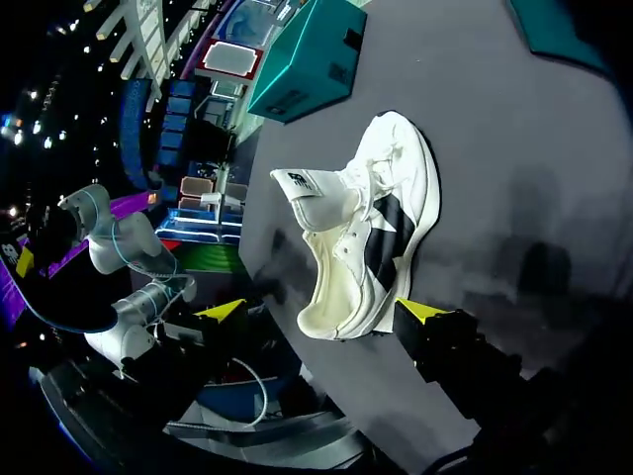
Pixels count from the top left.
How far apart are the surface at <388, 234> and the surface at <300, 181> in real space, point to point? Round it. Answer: roughly 4 inches
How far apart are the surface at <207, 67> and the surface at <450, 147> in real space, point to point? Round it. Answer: roughly 317 inches
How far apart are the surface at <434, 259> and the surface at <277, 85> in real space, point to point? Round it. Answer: roughly 17 inches
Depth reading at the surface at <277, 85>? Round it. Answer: The depth is 14 inches.
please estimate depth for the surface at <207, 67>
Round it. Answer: Its depth is about 187 inches.
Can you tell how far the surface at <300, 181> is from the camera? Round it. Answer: Its depth is about 7 inches.
